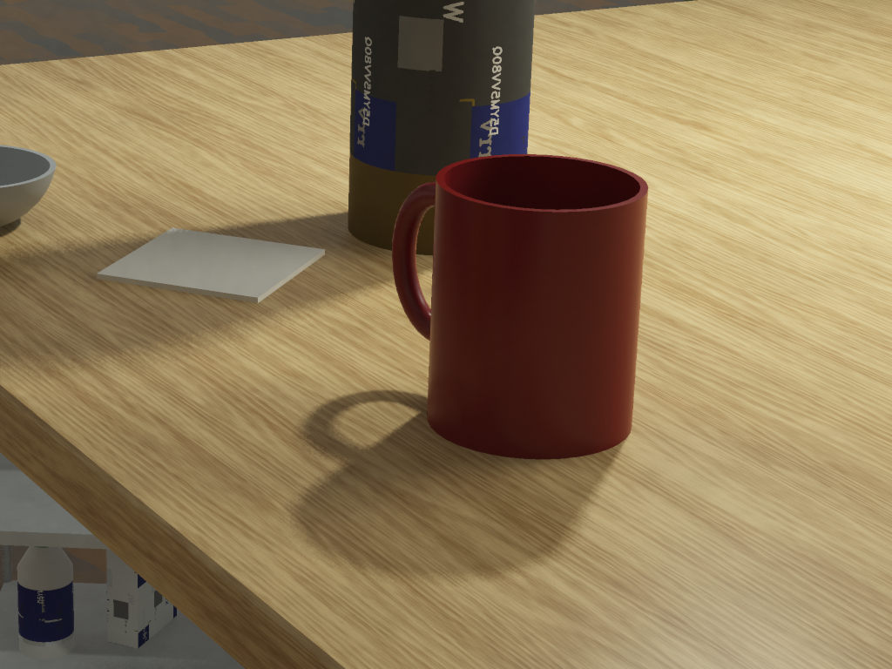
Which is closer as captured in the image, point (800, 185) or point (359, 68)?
point (359, 68)

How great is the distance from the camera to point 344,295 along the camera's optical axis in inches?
41.56

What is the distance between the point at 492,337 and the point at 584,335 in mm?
34

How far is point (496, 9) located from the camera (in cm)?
108.6

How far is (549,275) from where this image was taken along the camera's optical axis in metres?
0.855

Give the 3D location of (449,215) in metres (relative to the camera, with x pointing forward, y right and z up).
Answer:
(0.869, 0.001, 0.045)

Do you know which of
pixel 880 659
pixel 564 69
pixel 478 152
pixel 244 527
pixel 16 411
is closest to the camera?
pixel 880 659

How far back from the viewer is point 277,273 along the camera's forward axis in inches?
42.32

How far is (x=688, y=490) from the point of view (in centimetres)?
85.6

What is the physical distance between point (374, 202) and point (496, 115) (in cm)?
7.4

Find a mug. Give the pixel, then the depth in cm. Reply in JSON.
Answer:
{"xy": [528, 301], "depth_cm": 85.9}

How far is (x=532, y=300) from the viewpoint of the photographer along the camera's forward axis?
2.816ft

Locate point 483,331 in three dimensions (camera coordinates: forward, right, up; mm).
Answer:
(869, 14, 1)

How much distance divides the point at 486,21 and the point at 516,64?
31 millimetres

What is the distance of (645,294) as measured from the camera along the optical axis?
3.522ft

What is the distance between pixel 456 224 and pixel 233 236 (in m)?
0.283

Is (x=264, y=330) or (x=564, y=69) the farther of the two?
(x=564, y=69)

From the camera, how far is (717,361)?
0.992m
